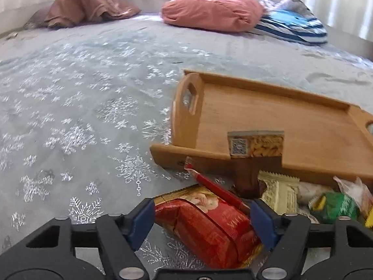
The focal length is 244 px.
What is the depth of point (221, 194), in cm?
18.3
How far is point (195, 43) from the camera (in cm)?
76.8
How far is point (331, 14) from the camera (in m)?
1.41
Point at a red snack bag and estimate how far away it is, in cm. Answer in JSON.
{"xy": [209, 225], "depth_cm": 15.4}
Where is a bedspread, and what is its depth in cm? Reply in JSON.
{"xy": [53, 120], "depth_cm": 28.3}
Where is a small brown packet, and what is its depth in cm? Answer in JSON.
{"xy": [255, 151], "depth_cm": 22.2}
